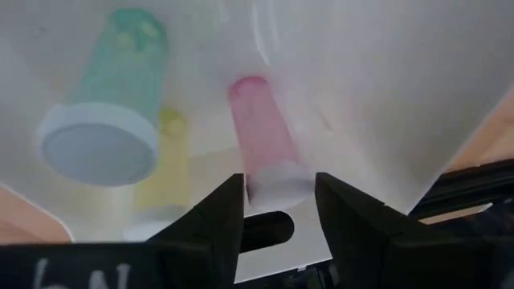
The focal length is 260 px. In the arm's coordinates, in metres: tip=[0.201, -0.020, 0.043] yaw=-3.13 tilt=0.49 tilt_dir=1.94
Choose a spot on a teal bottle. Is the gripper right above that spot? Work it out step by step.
Teal bottle: at (108, 104)
Going straight down, the gripper lands at: (256, 101)
Error right in the image ≈ -0.048 m
Error up in the image ≈ 0.053 m
Image right, in the arm's axes = (cos(yaw), sin(yaw)) = (cos(-3.13), sin(-3.13)) = (-1.000, -0.012)
Image up, in the arm's axes = (-sin(yaw), cos(yaw)) = (0.012, -1.000)
Move = error right × image right + error up × image up = -0.048 × (-1.000, -0.012) + 0.053 × (0.012, -1.000) = (0.049, -0.052) m
Goal = tip + move = (0.201, -0.020) + (0.049, -0.052) = (0.250, -0.072) m
Distance to move = √(0.049² + (-0.052)²) = 0.071 m
Lined up (within 0.02 m)? 0.071 ≥ 0.02, so no
